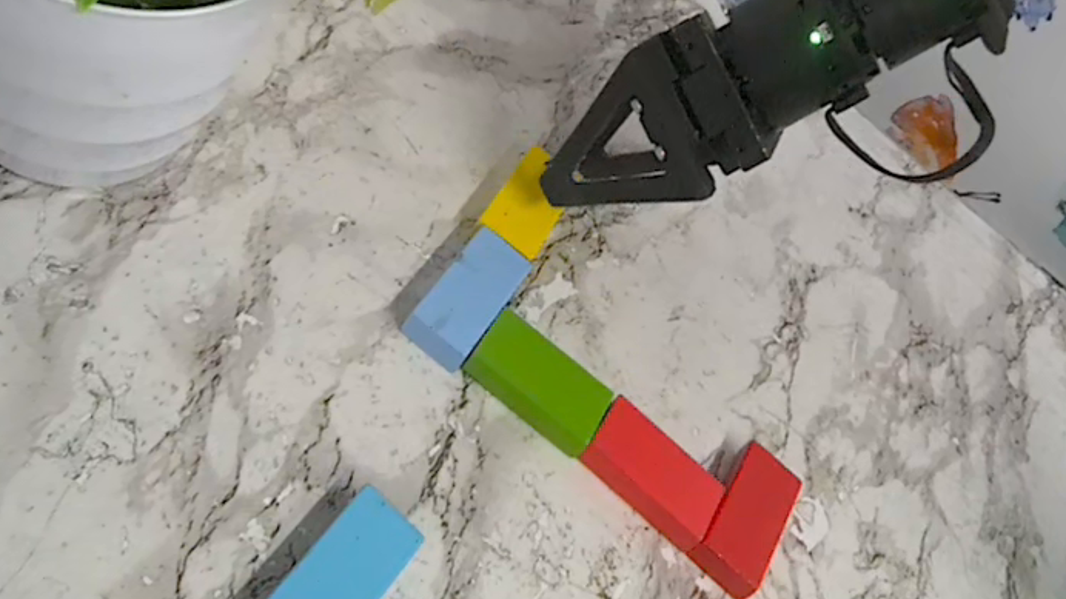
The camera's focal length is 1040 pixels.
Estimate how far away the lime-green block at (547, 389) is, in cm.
42.7
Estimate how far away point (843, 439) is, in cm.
52.3
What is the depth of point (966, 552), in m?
0.52
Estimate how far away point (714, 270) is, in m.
0.55
